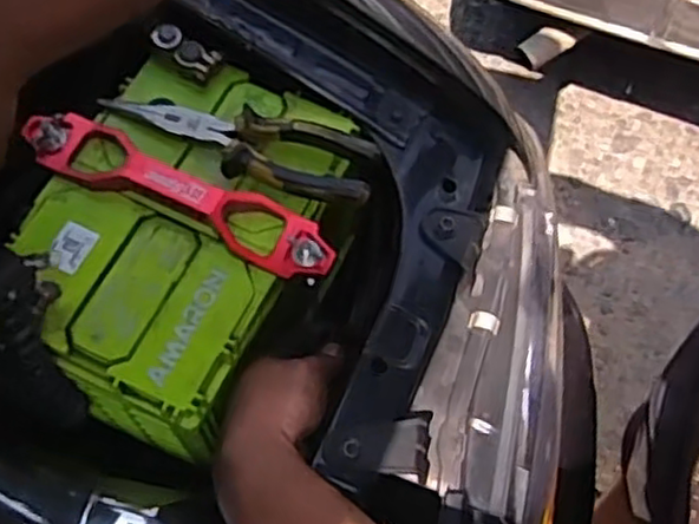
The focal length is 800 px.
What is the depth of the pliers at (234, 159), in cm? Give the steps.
Edges: (115, 98), (374, 161)
Real span parallel to the image plane: about 18.3 cm
Span in the image = sqrt((374 - 115)^2 + (161 - 98)^2) = 267 px
Depth = focal length * real span / span in the image = 800 * 18.3 / 267 = 54.8 cm
